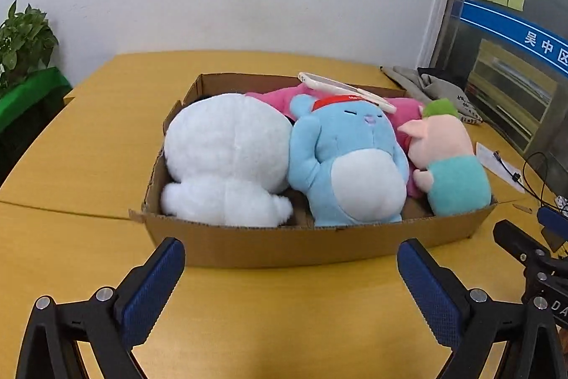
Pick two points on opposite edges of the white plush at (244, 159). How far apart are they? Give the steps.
Real size ≈ 13.5 cm
Opposite edges: (164, 156), (288, 162)
Size in the image = √((288 − 164)² + (162 − 156)²) = 124 px
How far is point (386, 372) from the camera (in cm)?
18.0
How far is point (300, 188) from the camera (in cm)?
28.7
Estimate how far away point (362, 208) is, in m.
0.26
